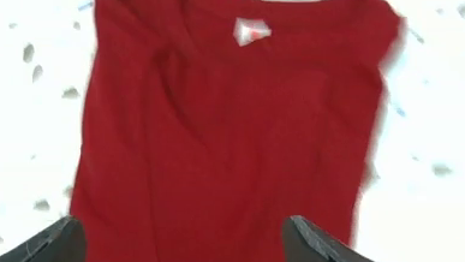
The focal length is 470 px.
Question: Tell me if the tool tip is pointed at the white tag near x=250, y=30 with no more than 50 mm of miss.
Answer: no

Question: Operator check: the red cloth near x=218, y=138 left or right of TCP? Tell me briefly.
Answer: Confirmed: right.

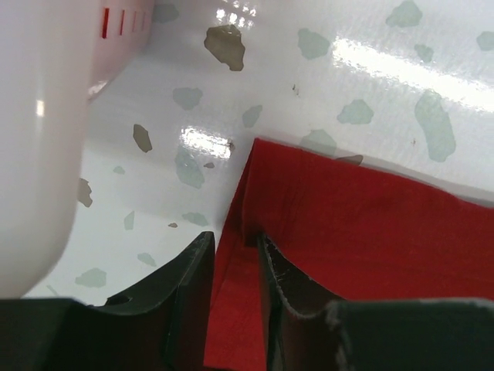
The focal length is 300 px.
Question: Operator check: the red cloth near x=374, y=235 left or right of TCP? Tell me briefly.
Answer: Confirmed: right.

